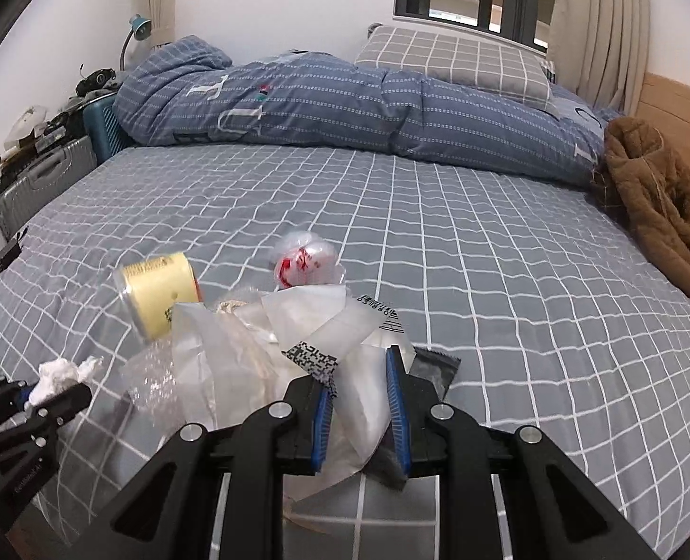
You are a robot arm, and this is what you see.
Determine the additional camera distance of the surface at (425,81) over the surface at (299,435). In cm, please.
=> Approximately 50.3 cm.
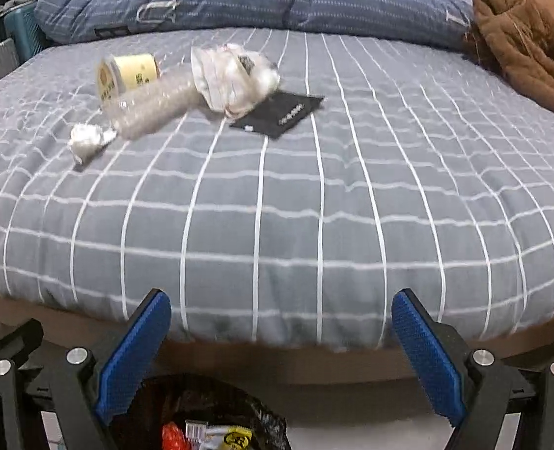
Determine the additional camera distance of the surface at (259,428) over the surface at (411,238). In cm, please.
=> Approximately 12.2 cm.
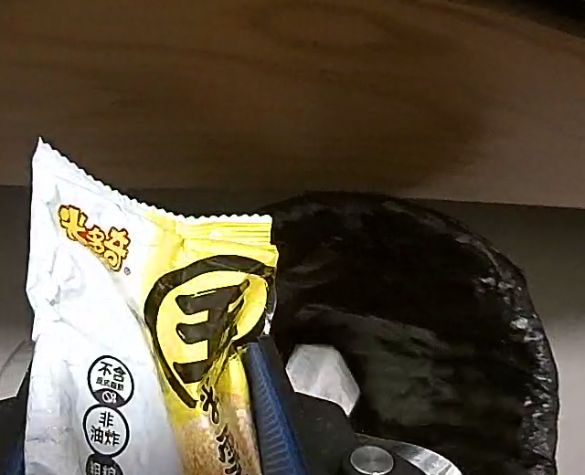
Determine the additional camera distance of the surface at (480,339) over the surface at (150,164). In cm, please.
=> Approximately 9.1 cm.
